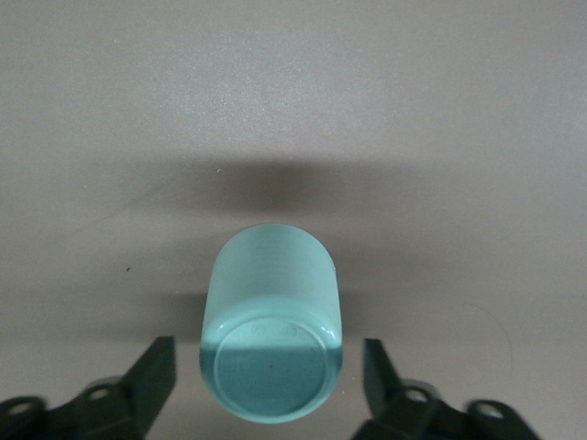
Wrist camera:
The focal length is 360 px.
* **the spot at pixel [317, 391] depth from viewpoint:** 14 centimetres
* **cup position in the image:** [273, 303]
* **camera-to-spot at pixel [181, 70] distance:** 18 centimetres
